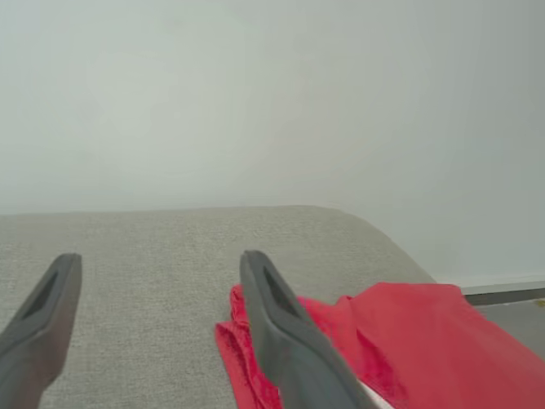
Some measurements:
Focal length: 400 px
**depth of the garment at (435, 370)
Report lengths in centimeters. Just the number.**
22.8

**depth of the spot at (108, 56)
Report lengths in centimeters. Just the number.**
42.3

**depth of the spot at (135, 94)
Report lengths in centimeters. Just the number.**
45.1

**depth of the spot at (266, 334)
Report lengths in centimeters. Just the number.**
8.7

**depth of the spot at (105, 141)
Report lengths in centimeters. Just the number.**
46.1

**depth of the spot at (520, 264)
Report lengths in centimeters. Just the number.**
84.6

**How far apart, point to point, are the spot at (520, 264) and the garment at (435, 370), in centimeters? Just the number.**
71.7

